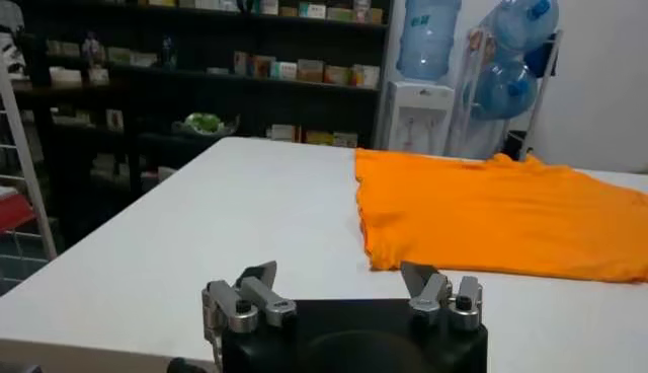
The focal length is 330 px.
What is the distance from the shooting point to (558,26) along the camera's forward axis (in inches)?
72.39

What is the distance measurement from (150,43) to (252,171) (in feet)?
6.23

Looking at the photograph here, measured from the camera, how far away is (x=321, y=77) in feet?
6.21

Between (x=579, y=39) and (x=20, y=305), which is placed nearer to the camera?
(x=20, y=305)

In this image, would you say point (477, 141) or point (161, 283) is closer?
point (161, 283)

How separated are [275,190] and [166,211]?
0.529ft

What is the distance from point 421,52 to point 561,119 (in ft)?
3.44

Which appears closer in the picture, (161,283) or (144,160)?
(161,283)

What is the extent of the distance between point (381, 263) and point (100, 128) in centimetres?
221.3

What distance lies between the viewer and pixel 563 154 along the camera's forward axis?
208.4 centimetres

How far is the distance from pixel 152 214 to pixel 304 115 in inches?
68.01

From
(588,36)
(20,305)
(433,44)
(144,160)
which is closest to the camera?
(20,305)

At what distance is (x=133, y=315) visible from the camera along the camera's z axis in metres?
0.27

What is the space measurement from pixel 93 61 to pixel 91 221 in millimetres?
845

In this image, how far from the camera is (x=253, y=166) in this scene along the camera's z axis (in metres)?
0.62

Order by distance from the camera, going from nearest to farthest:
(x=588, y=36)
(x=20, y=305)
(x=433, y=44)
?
(x=20, y=305) < (x=433, y=44) < (x=588, y=36)

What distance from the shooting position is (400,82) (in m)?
1.72

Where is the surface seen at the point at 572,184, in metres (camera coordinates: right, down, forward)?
(0.478, -0.009, 0.641)

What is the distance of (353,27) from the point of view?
5.867 ft

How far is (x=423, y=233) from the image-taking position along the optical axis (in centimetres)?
42.7

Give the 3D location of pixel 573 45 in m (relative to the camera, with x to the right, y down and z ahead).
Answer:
(1.398, -0.817, 1.866)

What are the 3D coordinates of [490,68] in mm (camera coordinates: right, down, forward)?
(835, -617, 1686)

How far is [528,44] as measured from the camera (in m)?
1.52
